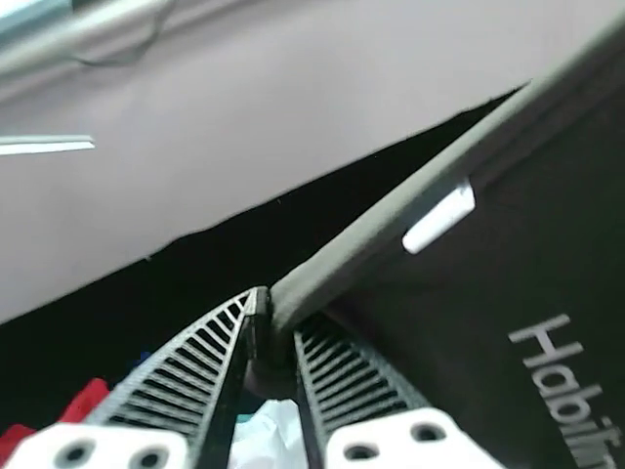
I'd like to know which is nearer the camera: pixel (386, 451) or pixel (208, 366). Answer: pixel (386, 451)
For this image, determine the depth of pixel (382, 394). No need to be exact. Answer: around 0.09 meters
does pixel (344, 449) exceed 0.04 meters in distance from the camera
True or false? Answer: true
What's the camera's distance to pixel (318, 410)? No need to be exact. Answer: around 0.09 meters
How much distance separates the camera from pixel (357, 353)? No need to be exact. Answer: around 0.10 meters
